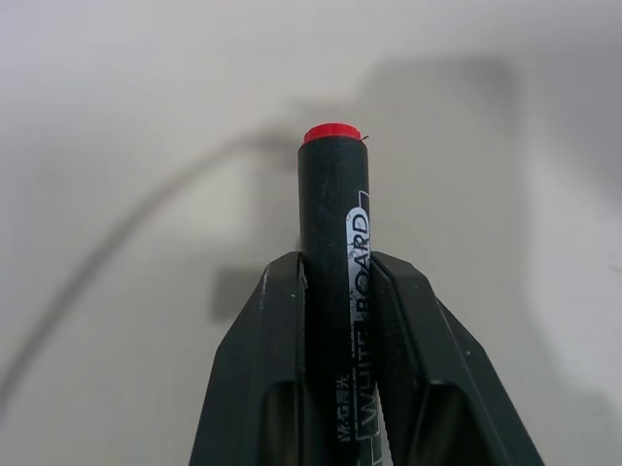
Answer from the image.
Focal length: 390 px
The estimated depth of the red marker at (332, 291) from the camera is 8.5 cm.
Pixel (557, 299) is farther from the camera than pixel (416, 332) by 3.9 cm.
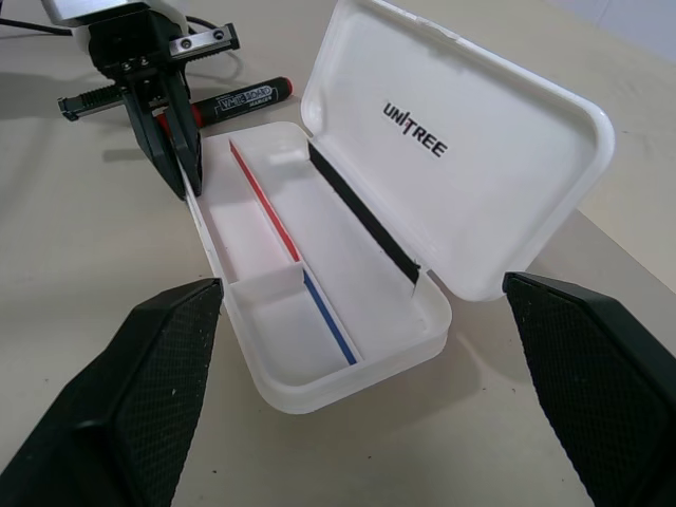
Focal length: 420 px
The estimated depth of the red marker at (247, 97) from the camera is 33.4 cm.
